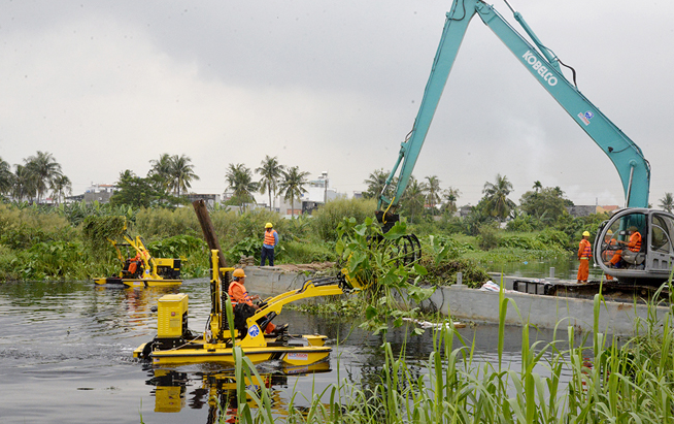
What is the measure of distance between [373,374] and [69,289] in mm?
14488

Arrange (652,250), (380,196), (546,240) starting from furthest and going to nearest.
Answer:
1. (546,240)
2. (380,196)
3. (652,250)

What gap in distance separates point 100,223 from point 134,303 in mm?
8555

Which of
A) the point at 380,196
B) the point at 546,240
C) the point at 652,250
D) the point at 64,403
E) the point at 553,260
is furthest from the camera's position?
the point at 546,240

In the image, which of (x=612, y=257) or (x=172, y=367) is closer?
(x=172, y=367)

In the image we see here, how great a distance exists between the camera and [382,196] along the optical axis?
14308 mm

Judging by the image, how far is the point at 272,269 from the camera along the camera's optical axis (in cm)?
1897

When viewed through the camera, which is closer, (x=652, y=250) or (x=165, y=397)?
(x=165, y=397)

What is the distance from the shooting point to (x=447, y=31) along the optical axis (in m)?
14.2

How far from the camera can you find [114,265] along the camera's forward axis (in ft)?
78.5

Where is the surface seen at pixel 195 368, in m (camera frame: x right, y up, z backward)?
(-2.19, -2.42, -9.16)

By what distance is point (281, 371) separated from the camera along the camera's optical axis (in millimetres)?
9034

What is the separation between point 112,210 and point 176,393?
3571cm

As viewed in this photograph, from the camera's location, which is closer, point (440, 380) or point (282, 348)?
point (440, 380)

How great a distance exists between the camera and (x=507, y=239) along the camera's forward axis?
48475 millimetres

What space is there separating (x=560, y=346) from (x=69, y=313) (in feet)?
37.5

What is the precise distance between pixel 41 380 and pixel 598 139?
12.2m

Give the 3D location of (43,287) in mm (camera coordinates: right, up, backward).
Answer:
(-9956, -2554, -20136)

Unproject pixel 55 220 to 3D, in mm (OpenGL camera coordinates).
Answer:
(-14245, -414, -29911)

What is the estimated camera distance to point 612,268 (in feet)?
40.8

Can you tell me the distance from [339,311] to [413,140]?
497cm

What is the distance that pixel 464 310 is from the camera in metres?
14.4

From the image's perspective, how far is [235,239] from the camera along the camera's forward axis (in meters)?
31.0
